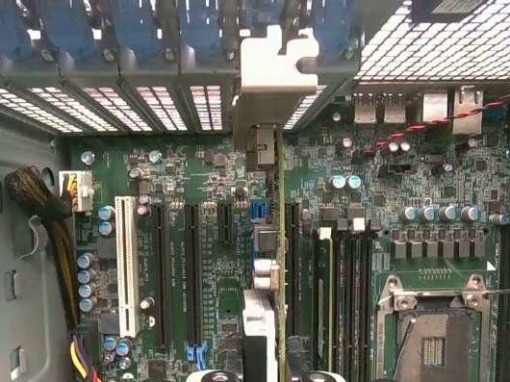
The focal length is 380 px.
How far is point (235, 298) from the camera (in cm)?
24.4
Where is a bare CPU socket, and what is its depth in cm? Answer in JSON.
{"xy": [432, 352], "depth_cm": 24.9}
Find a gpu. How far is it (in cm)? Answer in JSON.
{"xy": [259, 331], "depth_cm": 12.8}
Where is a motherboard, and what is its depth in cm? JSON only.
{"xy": [219, 182], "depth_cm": 23.8}
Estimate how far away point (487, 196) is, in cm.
24.4
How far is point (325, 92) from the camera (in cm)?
15.5
